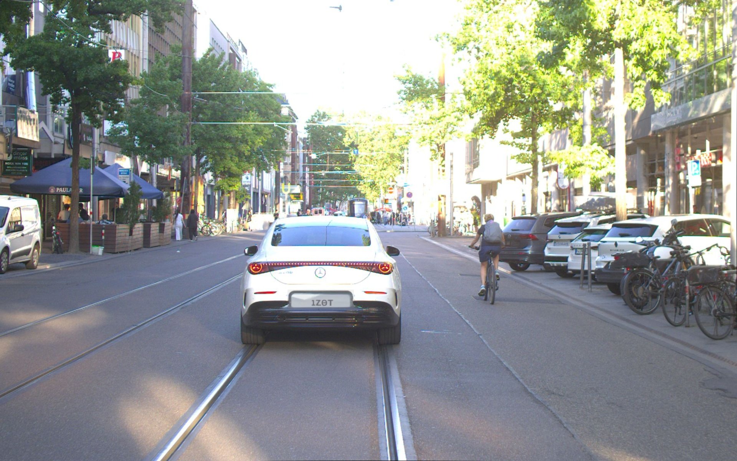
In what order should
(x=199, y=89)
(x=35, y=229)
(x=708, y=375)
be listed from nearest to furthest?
(x=708, y=375), (x=35, y=229), (x=199, y=89)

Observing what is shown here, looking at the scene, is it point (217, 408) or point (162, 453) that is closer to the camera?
point (162, 453)

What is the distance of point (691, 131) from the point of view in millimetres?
41093

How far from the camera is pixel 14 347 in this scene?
14.7m

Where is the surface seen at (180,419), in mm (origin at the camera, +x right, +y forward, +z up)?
(-1367, 9701, -1417)

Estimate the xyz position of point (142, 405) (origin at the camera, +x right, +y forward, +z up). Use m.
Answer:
(-1.75, 10.35, -1.41)

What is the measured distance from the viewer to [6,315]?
18.8 metres

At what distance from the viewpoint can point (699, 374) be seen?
13458 millimetres

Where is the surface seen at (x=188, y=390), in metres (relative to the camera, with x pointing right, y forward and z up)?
(-1.51, 11.17, -1.39)

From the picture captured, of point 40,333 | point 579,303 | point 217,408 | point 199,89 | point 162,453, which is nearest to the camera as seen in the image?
point 162,453

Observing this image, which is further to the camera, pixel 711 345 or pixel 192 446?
pixel 711 345

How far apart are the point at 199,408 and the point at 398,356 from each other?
13.5 feet

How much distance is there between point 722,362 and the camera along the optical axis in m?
14.8

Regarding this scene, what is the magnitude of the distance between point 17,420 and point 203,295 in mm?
13868

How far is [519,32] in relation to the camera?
140ft

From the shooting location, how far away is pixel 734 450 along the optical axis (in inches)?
354

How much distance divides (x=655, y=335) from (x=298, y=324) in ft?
20.7

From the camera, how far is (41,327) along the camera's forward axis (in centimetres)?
1699

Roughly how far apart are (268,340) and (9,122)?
33.0 meters

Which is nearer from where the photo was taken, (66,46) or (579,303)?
(579,303)

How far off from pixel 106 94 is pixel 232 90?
853 inches

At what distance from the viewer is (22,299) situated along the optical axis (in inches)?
863

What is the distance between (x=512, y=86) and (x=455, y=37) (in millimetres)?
4691
